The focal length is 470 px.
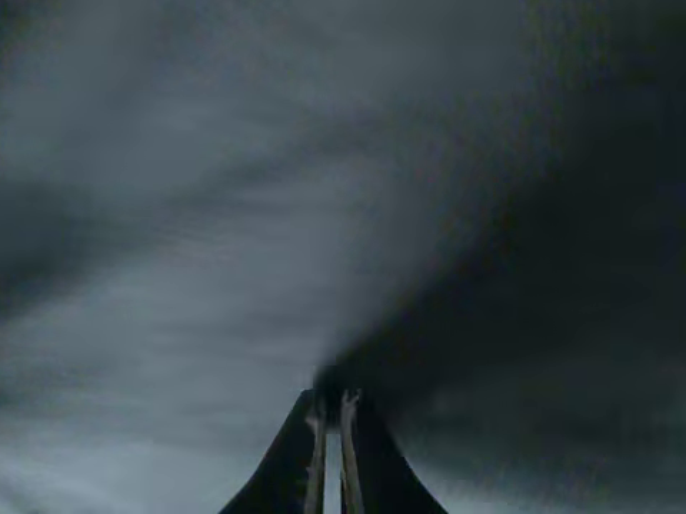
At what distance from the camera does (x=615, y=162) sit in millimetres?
76

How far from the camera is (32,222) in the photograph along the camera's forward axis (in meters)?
0.109

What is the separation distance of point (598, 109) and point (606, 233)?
21mm

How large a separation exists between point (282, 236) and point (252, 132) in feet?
0.070

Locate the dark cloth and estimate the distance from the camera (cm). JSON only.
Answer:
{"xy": [236, 214], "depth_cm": 9.6}

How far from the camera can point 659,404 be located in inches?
3.36

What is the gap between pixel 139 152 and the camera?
96 millimetres

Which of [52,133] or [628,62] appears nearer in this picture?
[628,62]

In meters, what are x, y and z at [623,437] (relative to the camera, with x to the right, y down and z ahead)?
(0.054, 0.035, 0.090)

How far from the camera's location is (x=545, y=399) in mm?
92

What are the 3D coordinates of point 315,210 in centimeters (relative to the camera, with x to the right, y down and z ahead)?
(-0.6, -0.9, 9.1)

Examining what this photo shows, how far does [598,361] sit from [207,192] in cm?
8.3

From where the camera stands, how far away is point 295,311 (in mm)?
101

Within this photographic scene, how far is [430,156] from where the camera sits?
0.083 m

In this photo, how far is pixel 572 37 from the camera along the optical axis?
0.234 ft

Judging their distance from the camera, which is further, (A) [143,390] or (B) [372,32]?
(A) [143,390]

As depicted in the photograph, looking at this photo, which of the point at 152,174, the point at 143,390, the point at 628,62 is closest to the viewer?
the point at 628,62

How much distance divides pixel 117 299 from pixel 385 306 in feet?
0.215
